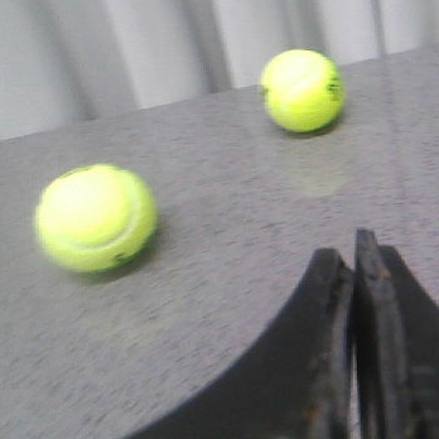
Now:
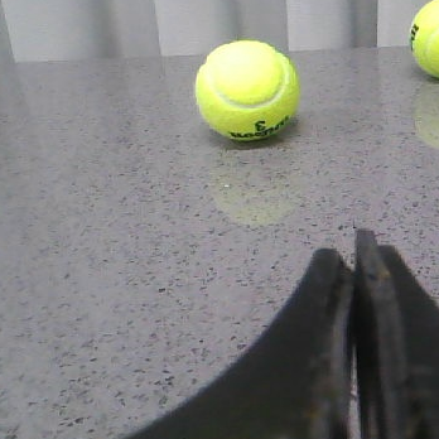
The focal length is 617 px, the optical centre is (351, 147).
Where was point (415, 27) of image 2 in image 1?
[265, 88]
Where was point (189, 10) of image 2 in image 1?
[16, 89]
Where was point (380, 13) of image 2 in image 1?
[228, 56]
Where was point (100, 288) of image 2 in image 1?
out of view
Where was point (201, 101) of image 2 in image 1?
[44, 248]
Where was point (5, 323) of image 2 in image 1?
out of view
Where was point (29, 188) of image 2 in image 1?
out of view
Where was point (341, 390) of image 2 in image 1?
on the gripper
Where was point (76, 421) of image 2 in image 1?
out of view
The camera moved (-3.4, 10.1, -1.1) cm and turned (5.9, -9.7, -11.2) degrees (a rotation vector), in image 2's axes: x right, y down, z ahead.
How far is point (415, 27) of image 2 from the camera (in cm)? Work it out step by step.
In image 1: (265, 88)
Lens distortion: small
Without the rotation = (265, 88) rotated by (-5.9, 9.7, 11.2) degrees = (376, 146)
Shift in y = 146 - 27 = 119 px
Pixels from centre = 146 - 147 = -1 px
Depth = (focal length * move down - pixels from centre * move ahead) / shift = (617 * 10.1 - (-1) * (-1.1)) / 119 = (6231.7 - 1.1) / 119 = 6230.6 / 119 = 52.4 cm
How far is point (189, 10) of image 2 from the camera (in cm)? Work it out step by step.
In image 1: (16, 89)
Lens distortion: small
Without the rotation = (16, 89) rotated by (-5.9, 9.7, 11.2) degrees = (153, 105)
Shift in y = 105 - 10 = 95 px
Pixels from centre = 105 - 147 = -42 px
Depth = (focal length * move down - pixels from centre * move ahead) / shift = (617 * 10.1 - (-42) * (-1.1)) / 95 = (6231.7 - 46.2) / 95 = 6185.5 / 95 = 65.1 cm
